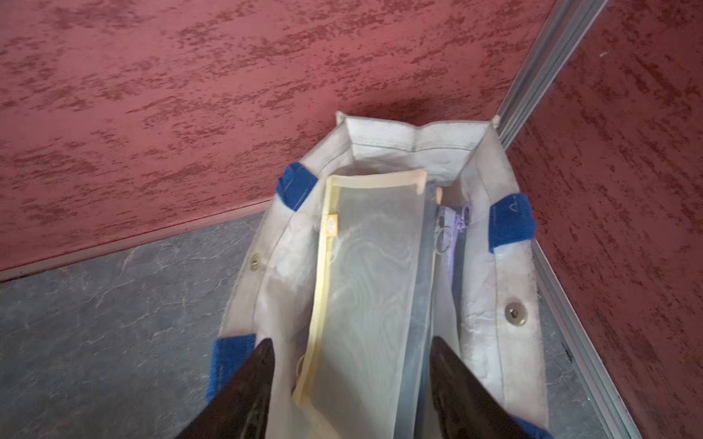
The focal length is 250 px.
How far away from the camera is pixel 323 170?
0.24 metres

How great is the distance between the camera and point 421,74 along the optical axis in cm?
32.3

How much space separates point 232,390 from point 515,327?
0.18m

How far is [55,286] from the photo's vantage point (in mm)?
471

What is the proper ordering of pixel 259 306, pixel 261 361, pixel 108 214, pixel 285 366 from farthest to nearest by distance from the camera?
pixel 108 214, pixel 285 366, pixel 259 306, pixel 261 361

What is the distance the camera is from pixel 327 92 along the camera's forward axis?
312mm

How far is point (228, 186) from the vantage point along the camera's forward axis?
439 millimetres

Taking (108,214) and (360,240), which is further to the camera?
(108,214)

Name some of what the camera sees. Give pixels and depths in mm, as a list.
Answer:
- canvas bag [380,132]: 239 mm
- purple pouch [452,228]: 225 mm

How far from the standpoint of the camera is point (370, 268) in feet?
0.68

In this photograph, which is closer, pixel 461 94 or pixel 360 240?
pixel 360 240

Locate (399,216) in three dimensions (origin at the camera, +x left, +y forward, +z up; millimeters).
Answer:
(-41, 192, 0)

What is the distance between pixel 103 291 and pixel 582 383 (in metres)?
0.79

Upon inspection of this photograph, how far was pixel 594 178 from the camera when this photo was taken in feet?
1.05

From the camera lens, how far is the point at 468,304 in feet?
0.70

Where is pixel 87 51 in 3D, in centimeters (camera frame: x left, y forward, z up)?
(23.2, 21.8, 13.7)

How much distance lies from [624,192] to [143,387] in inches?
27.91

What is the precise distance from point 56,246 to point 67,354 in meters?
0.20
